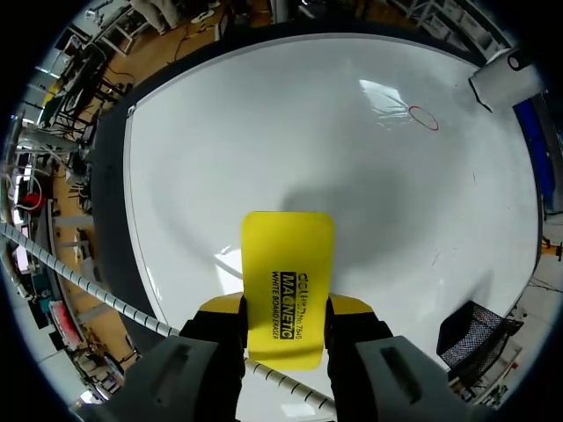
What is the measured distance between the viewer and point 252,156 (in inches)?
6.44

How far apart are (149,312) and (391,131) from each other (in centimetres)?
36.6

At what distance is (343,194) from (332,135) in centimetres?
5.6

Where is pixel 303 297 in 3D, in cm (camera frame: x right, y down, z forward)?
(0.9, 4.2, 8.8)

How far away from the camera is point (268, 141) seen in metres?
0.16

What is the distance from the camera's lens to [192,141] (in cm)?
16.9

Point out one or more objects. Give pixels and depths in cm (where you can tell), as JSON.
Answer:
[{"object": "red ring", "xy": [422, 119]}, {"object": "eraser", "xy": [289, 285], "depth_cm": 8.9}]

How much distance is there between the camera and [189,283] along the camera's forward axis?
0.17 metres

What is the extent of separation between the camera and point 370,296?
6.12 inches

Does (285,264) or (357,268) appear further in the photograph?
(357,268)

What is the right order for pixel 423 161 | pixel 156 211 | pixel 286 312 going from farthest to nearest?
1. pixel 156 211
2. pixel 423 161
3. pixel 286 312

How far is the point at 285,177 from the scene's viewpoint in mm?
161

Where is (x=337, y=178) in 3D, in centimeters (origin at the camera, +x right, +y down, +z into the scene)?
(4.5, -3.3, 15.8)

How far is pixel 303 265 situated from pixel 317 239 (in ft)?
0.05

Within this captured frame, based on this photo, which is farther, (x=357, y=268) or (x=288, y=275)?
(x=357, y=268)

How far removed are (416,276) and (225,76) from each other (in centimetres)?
31.0

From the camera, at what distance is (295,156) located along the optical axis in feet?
0.53

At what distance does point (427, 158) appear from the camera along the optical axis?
0.493 feet
